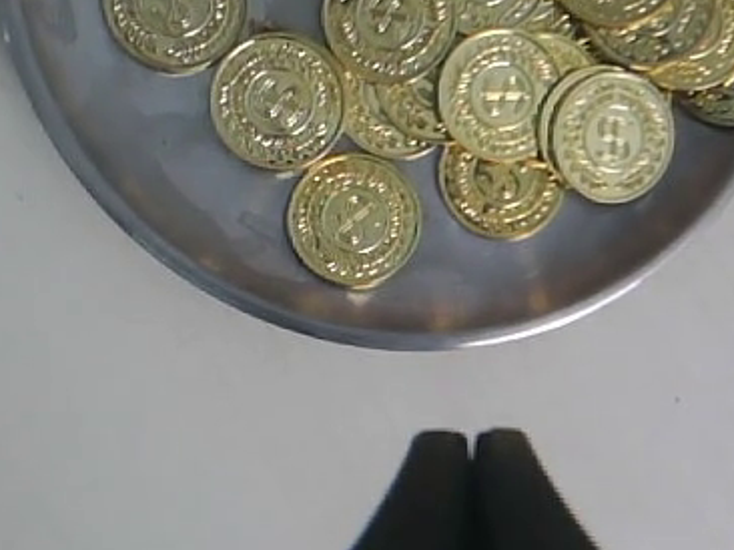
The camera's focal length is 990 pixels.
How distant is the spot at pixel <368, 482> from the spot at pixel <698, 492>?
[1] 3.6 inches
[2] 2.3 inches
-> [1] 3.6 inches
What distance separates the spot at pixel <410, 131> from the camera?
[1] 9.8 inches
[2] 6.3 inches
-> [1] 9.8 inches
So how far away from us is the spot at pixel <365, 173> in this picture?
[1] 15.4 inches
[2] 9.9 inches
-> [2] 9.9 inches
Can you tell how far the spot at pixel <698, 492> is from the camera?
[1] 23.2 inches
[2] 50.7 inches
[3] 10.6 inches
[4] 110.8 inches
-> [3] 10.6 inches
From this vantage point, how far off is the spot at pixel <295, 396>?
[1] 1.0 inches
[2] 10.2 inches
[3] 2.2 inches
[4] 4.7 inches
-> [2] 10.2 inches
